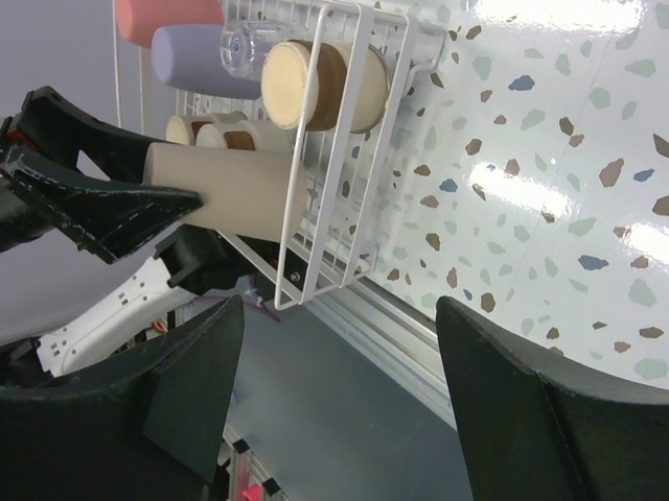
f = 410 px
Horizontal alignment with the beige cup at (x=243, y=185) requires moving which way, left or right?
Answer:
Left.
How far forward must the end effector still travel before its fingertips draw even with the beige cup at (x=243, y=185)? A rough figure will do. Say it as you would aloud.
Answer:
Eighteen centimetres.
